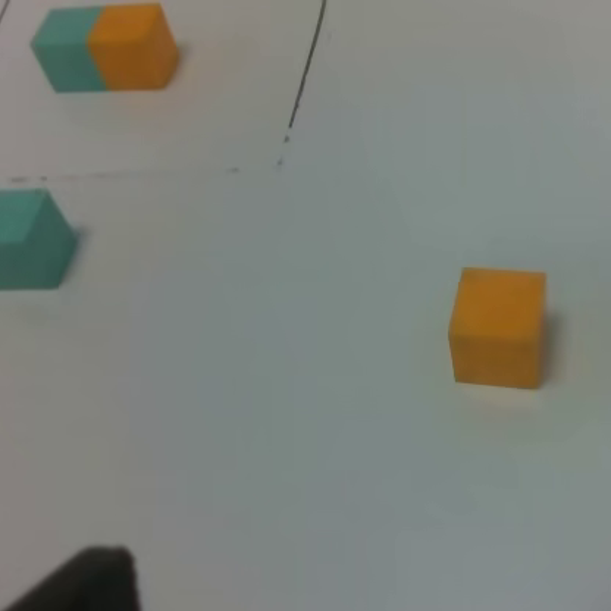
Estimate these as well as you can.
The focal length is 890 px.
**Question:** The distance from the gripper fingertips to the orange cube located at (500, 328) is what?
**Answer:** About 27.9cm straight-line.

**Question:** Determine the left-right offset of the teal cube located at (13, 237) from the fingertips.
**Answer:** It's 20.1cm to the left.

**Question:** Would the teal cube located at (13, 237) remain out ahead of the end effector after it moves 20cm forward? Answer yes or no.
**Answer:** Yes.

